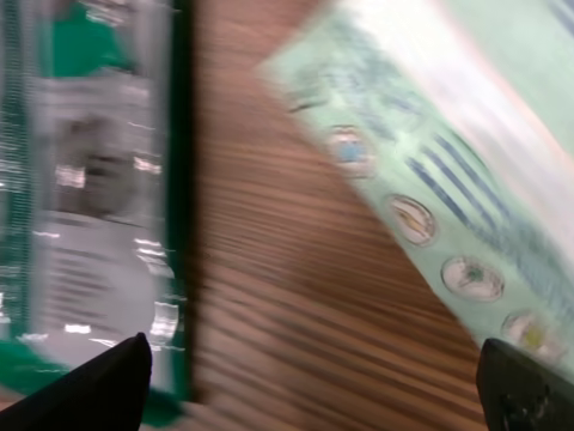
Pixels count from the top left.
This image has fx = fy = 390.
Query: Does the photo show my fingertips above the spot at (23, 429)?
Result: yes
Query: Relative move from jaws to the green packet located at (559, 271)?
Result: 5.9 centimeters right, 2.0 centimeters up and 0.7 centimeters forward
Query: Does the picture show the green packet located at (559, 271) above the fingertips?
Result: yes
